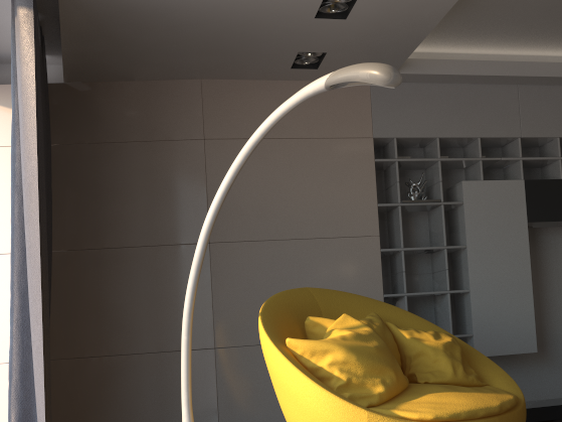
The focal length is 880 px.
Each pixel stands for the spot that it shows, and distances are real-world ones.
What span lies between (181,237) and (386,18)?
80.1 inches

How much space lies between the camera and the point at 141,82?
20.3 ft

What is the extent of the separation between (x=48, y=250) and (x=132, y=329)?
2.39ft

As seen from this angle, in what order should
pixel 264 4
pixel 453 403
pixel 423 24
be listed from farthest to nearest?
pixel 423 24
pixel 264 4
pixel 453 403

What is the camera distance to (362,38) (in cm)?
540

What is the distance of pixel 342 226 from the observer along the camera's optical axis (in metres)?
6.17

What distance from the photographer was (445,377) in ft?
14.4

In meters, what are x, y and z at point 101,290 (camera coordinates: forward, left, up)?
(6.03, 1.15, -0.52)

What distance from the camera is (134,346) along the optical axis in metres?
5.97

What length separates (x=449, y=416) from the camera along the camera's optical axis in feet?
12.4

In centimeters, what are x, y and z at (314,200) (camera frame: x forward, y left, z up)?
(617, -23, 7)

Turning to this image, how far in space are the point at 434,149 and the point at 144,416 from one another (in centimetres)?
272

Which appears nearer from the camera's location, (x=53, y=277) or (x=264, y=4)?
(x=264, y=4)

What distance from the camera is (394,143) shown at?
248 inches

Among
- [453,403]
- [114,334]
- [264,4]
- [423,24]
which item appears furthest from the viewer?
[114,334]

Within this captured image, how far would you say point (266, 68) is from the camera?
19.7ft

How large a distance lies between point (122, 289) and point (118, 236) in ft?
1.15

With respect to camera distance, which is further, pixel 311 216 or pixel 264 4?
pixel 311 216

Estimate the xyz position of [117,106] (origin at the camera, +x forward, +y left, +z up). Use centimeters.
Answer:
(619, 105, 68)

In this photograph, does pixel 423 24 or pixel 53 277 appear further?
pixel 53 277

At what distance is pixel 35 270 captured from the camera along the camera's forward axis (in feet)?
13.4

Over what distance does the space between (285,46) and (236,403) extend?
232cm

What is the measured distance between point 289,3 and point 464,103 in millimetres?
2074
